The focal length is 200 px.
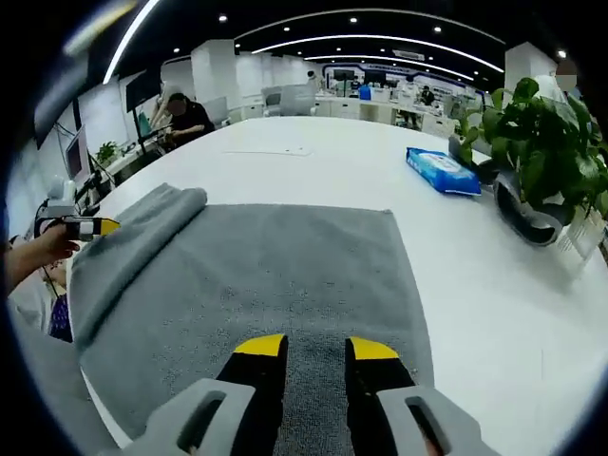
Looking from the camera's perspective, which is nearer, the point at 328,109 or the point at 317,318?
the point at 317,318

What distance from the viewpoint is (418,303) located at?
153mm

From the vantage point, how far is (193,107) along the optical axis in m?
1.431

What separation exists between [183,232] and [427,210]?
34.7cm

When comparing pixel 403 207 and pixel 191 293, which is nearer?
pixel 191 293

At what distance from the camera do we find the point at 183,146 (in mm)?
720

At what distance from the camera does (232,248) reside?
210 millimetres

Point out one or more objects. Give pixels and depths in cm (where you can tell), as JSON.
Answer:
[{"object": "blue pack", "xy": [442, 172], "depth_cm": 28.6}, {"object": "plant", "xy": [541, 142]}, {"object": "white table", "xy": [313, 161], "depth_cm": 39.0}, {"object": "towel", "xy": [285, 275], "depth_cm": 18.2}]

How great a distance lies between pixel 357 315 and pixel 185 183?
17.03 inches

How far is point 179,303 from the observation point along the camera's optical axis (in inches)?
6.14

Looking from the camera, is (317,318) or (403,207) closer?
(317,318)

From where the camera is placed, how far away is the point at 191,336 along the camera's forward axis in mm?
134

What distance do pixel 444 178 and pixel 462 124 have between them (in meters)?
0.194

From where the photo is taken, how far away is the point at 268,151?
1.514 feet

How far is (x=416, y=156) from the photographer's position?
35.9 centimetres

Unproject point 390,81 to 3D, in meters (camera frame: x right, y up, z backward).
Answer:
(1.981, 4.192, -3.592)

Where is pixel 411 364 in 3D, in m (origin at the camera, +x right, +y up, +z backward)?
(0.071, -0.087, -0.114)

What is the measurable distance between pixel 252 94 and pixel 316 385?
573.1 centimetres
